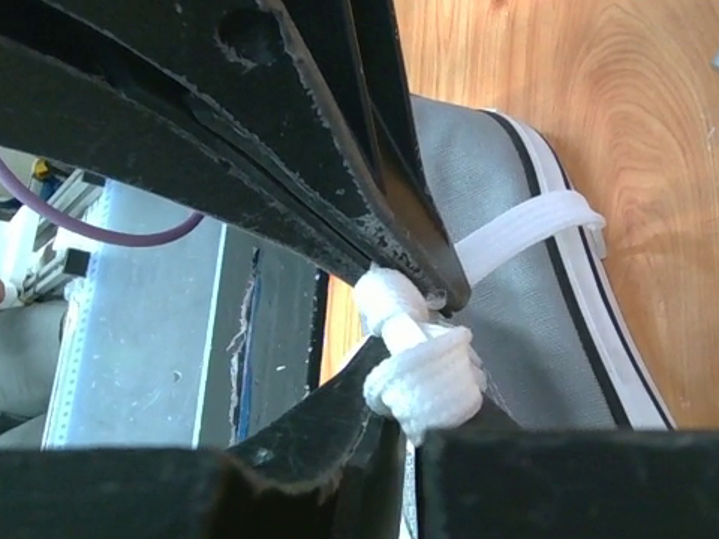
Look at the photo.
### Estimate the true distance between the point at x=241, y=291 and the point at x=324, y=157.
approximately 31.1 cm

### What's the depth of the point at x=324, y=157 in this frame?
approximately 10.2 cm

### How far away from the viewer does the point at x=161, y=298 sit?
approximately 53.1 cm

### Say whether the point at x=241, y=291 is located less than 59 cm from the camera that shot this. Answer yes or no.
yes

### Of the two, the point at x=110, y=6 and the point at x=619, y=198, which one is farther back?
the point at x=619, y=198

### Looking at this photo, what's the depth of the point at x=417, y=378?
approximately 9.9 cm

### depth from camera for the point at x=360, y=186
approximately 10.8 cm

